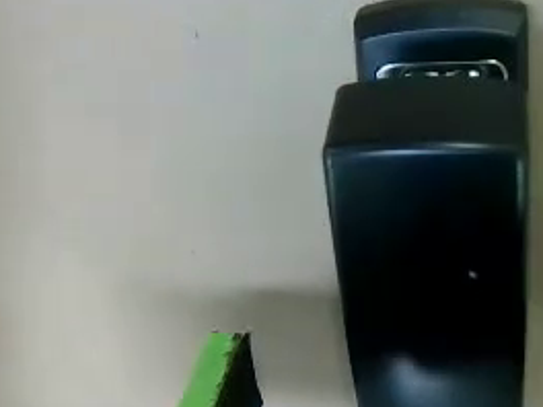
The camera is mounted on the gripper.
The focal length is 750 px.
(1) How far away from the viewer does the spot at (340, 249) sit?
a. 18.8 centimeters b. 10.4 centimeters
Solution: b
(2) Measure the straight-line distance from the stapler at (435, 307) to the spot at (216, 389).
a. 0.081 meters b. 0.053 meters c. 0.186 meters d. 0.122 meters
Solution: b
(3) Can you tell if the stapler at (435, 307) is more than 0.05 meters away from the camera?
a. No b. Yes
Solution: b
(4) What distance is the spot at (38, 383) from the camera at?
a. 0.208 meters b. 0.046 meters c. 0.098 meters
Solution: a
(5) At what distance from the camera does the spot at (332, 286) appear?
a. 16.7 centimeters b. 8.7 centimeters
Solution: a
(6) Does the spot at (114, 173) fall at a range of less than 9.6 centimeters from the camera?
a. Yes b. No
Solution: b
